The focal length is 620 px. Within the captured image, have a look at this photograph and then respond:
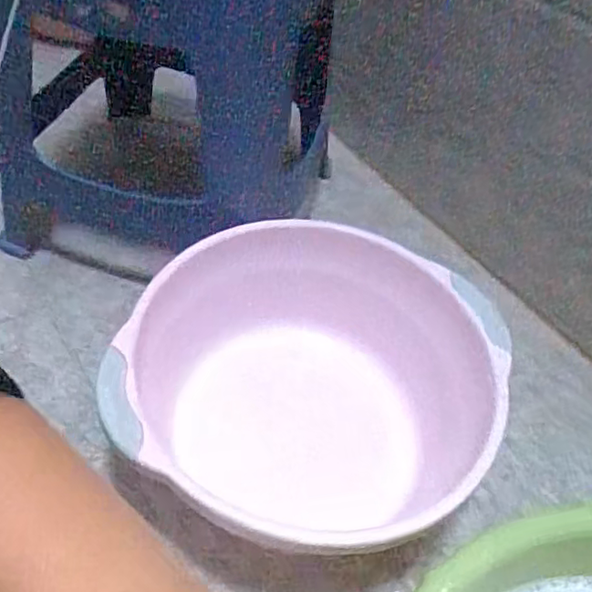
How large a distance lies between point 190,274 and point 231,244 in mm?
44

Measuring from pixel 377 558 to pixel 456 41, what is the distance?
18.25 inches

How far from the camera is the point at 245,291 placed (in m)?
0.563

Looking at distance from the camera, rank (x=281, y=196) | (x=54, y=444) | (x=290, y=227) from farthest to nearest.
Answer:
(x=281, y=196)
(x=290, y=227)
(x=54, y=444)

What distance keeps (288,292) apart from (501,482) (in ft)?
0.810

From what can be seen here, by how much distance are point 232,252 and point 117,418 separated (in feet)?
0.636

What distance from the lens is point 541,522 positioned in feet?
1.248

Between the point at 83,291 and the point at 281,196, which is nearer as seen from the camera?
the point at 83,291

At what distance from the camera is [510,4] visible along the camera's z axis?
52.0 cm

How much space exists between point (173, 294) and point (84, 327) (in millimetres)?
141

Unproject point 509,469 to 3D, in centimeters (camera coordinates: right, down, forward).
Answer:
(18.5, 15.1, 54.2)

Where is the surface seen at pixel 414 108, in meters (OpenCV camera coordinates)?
(0.128, -0.204, 0.668)

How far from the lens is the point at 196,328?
568 millimetres

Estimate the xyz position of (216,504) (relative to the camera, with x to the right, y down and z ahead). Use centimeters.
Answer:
(-4.8, 12.5, 37.0)

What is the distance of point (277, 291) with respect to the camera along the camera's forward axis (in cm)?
56.7

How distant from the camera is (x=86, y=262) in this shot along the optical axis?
64.8 cm

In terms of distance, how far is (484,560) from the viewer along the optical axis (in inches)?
14.56

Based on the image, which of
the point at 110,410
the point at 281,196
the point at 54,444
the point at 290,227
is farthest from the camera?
the point at 281,196

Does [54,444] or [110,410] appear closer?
[54,444]

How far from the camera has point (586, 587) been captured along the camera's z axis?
1.337ft

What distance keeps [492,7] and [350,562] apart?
47.3 centimetres

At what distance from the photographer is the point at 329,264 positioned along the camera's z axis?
54.8 cm

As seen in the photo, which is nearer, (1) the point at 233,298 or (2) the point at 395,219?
(1) the point at 233,298
